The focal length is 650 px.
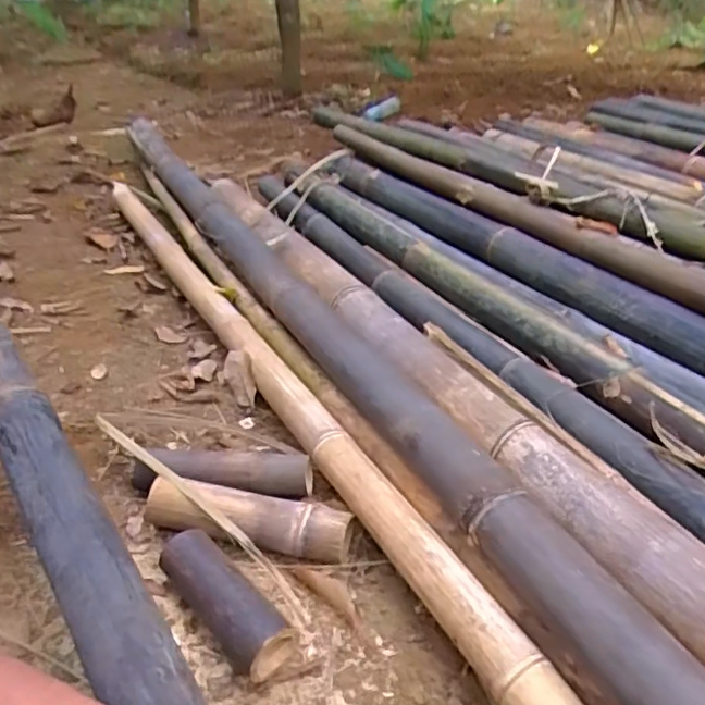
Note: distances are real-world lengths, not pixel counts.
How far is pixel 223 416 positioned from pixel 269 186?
1.082m

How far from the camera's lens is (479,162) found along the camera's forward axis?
1.573 m

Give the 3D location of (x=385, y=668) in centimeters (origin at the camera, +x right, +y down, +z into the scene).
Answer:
(3.4, 32.7, 66.7)

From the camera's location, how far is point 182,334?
1278 millimetres

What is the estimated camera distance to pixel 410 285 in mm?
1344

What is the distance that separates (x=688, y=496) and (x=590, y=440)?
0.159 m

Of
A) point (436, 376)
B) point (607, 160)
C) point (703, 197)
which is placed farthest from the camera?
point (607, 160)

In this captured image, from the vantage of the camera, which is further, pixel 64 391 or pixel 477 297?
pixel 477 297

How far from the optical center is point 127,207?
1.931 meters

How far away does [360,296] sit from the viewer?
1.189m

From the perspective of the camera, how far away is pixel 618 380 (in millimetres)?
954

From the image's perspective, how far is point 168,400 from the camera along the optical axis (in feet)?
3.483

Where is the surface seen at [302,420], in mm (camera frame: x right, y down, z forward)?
(-70, 97, 916)

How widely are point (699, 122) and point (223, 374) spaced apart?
1.830 metres

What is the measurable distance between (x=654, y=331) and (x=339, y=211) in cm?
79.4

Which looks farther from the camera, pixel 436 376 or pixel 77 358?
pixel 77 358

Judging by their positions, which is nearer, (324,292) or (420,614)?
(420,614)

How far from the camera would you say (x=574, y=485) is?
2.450ft

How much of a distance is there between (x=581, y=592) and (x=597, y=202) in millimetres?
966

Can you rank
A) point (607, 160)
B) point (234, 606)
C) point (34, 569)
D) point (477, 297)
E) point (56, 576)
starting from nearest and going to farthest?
point (56, 576) < point (234, 606) < point (34, 569) < point (477, 297) < point (607, 160)

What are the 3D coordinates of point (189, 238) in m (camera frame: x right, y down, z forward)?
(-0.416, -0.291, 1.651)

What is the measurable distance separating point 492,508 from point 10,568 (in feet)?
1.842

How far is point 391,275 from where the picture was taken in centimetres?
138.6
